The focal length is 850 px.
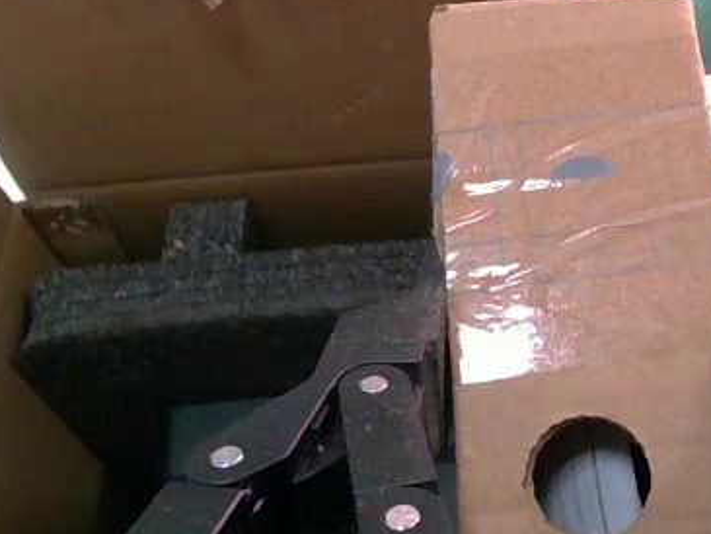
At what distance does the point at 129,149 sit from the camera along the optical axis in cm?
46.7

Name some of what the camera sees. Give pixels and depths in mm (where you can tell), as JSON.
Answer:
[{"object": "small brown box", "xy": [585, 295]}, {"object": "big box", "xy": [156, 43], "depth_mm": 412}]

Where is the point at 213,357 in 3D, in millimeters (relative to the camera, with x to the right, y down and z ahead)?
(-70, 47, 463)

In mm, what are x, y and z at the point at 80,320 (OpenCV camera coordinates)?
(-127, 26, 444)

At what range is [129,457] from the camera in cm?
53.6

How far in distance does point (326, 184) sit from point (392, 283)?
8.3cm

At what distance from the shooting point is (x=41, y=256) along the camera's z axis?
1.636ft

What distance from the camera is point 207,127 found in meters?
0.457

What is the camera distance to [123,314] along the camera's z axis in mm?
444

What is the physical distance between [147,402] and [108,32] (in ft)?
0.646

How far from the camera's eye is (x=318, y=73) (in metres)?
0.429

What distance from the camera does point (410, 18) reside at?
15.94 inches

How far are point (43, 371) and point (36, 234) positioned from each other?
8.0 centimetres

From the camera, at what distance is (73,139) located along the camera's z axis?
0.458 metres

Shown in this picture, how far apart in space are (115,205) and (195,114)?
0.081 m
